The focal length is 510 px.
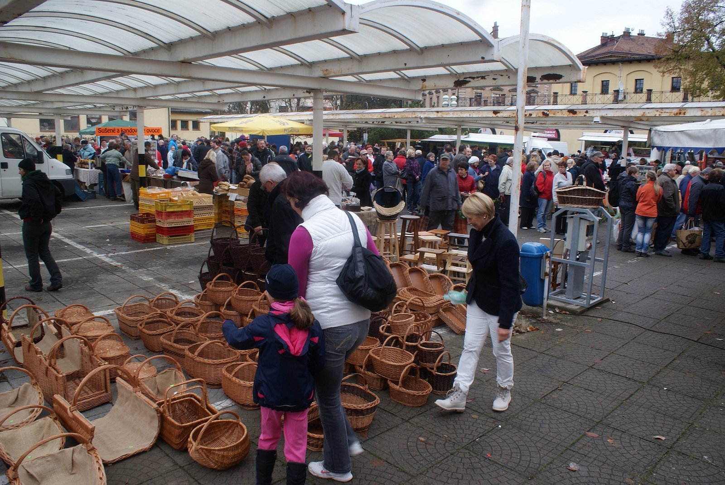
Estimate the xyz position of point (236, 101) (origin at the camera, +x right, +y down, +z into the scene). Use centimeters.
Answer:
(-357, -400, 1445)

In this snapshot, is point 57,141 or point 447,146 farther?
point 57,141

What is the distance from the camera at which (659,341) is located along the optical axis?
559cm

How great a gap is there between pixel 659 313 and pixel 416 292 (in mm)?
3195

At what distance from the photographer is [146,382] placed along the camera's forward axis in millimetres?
4020

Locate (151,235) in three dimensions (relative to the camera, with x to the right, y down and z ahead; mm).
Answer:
(-4136, -133, 9945)

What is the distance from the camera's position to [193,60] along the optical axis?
27.5 feet

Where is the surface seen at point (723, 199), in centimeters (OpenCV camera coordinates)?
(689, -81, 969)

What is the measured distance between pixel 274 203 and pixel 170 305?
2224mm

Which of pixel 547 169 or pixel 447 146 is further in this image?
pixel 447 146

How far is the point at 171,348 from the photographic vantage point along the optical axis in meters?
4.68

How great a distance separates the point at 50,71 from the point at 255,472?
12.2 m

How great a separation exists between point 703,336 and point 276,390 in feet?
17.6

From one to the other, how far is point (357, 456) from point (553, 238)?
4604 mm

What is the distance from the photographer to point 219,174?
13258mm

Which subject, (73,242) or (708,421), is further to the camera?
(73,242)

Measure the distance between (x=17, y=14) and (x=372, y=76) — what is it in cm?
702

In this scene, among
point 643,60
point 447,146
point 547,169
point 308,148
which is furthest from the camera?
point 643,60

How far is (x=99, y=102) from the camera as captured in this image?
50.7ft

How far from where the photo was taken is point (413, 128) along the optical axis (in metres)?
27.3

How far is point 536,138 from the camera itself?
30.8 meters

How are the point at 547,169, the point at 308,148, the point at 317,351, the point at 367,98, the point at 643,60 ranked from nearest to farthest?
the point at 317,351
the point at 547,169
the point at 308,148
the point at 643,60
the point at 367,98

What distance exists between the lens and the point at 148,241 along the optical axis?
32.6ft
